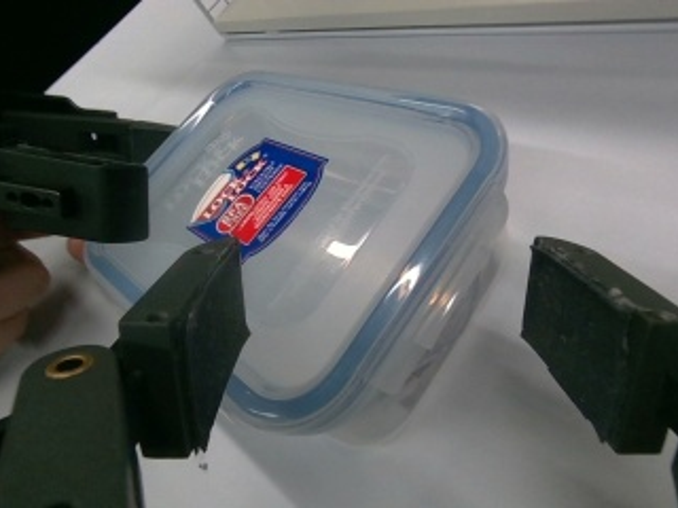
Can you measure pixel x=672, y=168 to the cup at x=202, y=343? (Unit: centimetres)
not in this picture
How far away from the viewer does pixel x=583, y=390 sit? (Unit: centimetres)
7.9 cm
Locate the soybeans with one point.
no soybeans in this image
